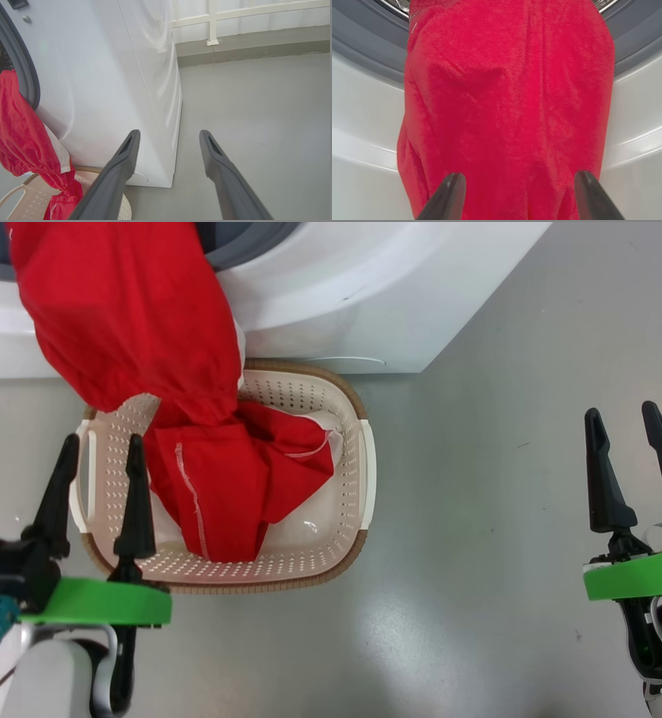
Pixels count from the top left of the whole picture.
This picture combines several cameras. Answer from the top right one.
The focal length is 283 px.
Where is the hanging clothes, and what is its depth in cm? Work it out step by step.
Location: (506, 93)
Edge pixels: (404, 115), (605, 134)
Apparent size = √((605 - 404)² + (134 - 115)²) = 202 px
True size ≈ 13.7 cm
Depth = focal length · true size / apparent size = 283 · 13.7 / 202 = 19.2 cm
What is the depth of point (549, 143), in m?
0.194
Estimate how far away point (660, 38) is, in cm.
19.2
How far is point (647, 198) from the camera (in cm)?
29.5
